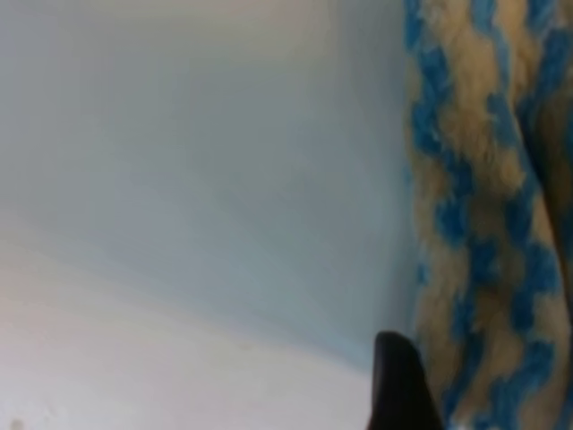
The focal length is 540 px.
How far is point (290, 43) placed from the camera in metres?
0.132

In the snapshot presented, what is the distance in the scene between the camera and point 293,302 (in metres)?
0.150

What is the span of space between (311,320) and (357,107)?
5.9 cm

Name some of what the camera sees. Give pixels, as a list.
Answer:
- rag (483, 206)

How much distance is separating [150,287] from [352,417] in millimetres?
69

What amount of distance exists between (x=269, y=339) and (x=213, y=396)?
0.024 m

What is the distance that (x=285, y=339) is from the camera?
153mm

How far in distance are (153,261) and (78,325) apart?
0.030m

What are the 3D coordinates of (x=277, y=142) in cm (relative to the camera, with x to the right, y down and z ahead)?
(0.0, -2.2, 13.9)

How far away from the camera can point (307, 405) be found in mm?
158

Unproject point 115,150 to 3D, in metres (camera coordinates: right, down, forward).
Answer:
(-0.042, -0.021, 0.141)

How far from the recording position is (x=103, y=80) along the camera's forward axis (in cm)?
13.7

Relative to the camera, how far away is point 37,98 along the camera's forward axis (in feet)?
0.458

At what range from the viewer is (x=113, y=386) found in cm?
16.0

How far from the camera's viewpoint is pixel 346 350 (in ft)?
0.501
